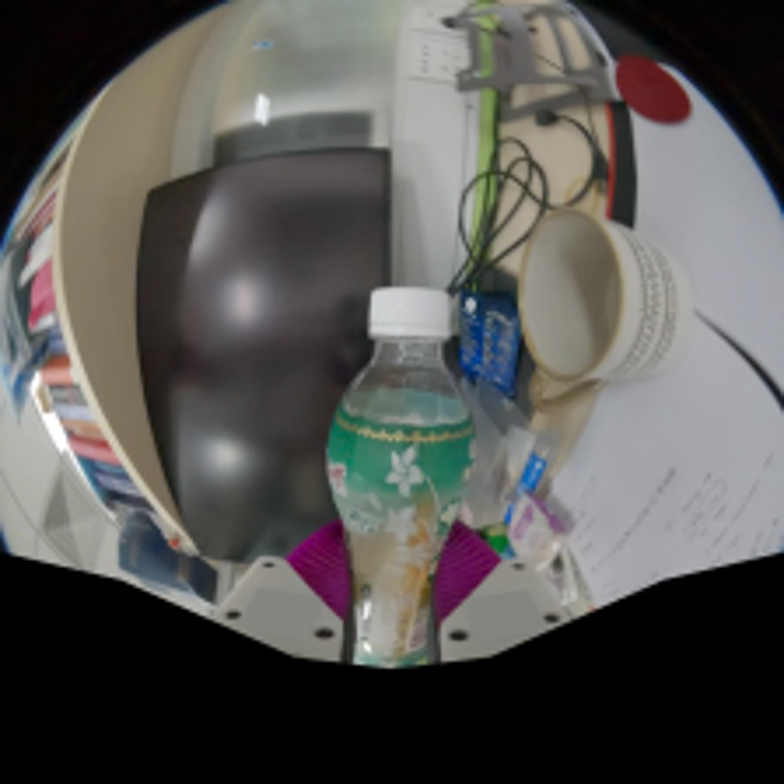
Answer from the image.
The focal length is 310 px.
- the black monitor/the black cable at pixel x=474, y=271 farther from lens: black cable
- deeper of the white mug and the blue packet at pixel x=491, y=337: blue packet
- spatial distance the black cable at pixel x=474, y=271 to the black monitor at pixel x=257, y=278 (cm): 26.6
